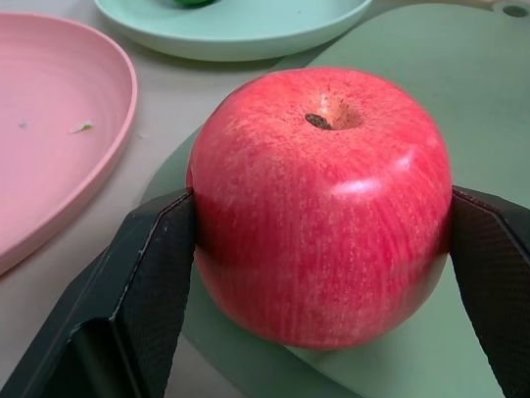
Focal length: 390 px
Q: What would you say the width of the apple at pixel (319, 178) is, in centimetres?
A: 6.2 cm
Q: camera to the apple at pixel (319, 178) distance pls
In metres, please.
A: 0.081 m
